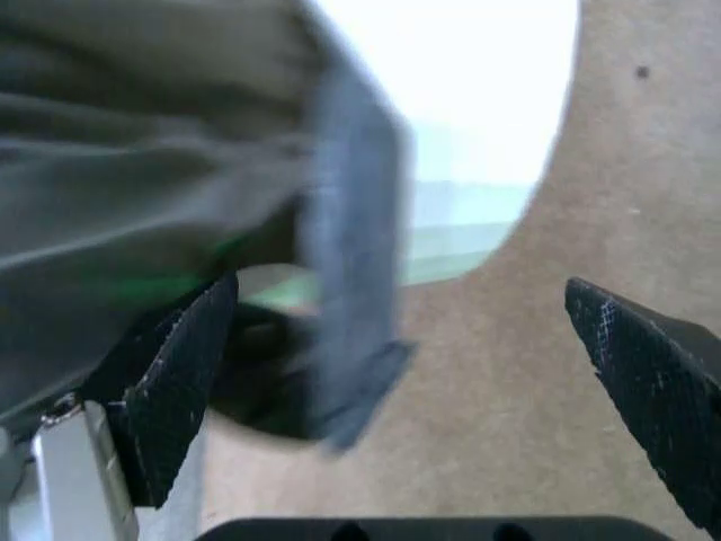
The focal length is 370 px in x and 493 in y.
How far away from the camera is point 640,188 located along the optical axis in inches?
15.21

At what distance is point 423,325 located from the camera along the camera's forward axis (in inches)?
20.01

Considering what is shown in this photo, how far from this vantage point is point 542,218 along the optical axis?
444 millimetres

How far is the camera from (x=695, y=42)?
38.6 cm

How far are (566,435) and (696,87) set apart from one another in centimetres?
30.5

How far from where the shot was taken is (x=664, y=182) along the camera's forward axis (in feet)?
1.23

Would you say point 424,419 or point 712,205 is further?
point 424,419

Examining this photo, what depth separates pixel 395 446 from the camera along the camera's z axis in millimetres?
487

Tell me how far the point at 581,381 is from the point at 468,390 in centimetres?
12.3

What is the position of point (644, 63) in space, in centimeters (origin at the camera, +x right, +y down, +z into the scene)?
(33.3, -18.0, 41.3)

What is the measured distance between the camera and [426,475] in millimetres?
453

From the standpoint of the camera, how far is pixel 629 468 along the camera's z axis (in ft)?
1.10

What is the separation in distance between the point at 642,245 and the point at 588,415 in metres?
0.14

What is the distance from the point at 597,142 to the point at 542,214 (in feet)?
0.28

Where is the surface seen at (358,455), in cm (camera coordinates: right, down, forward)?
(0.4, 19.6, 51.7)

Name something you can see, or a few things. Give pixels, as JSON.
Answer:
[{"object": "bag", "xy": [348, 328]}, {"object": "white bin", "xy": [462, 124]}]
